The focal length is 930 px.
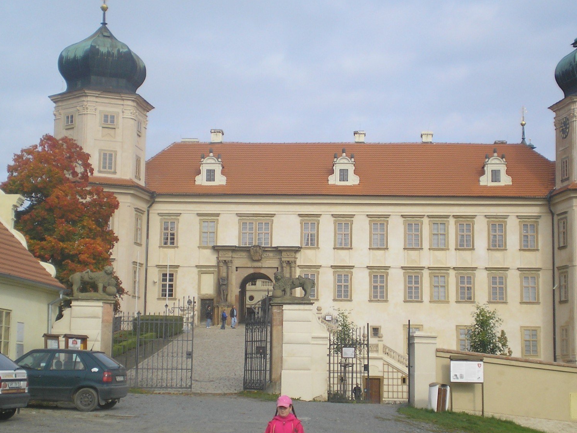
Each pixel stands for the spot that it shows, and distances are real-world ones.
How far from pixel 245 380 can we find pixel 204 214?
1073 inches

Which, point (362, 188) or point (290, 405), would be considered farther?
point (362, 188)

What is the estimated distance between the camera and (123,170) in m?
50.5

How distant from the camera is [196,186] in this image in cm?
5396

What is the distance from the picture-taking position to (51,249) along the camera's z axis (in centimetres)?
3776

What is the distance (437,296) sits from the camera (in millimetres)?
52320

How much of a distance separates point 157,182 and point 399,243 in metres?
14.4

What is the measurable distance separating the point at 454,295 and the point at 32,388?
35.5m

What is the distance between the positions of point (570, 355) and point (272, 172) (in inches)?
776

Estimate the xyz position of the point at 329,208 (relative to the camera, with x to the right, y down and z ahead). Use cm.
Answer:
(233, -44, 5331)

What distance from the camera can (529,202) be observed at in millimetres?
52490

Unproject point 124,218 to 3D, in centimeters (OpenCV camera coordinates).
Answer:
(-880, 9, 5015)

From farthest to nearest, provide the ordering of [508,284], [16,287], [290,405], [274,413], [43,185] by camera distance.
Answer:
[508,284] > [43,185] > [16,287] > [274,413] > [290,405]

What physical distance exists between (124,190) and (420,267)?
1701 cm

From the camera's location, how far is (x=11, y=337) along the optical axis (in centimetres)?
2405

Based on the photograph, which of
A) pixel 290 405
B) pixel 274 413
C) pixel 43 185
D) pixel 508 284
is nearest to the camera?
pixel 290 405

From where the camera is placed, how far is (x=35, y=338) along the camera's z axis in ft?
84.5

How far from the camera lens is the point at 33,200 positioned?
3934cm

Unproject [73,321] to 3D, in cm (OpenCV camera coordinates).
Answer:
(-584, 286, 2543)

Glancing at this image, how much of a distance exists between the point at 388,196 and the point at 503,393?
2943cm

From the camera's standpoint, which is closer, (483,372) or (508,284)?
(483,372)

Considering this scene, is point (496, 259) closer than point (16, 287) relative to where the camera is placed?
No

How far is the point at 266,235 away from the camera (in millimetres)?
53196
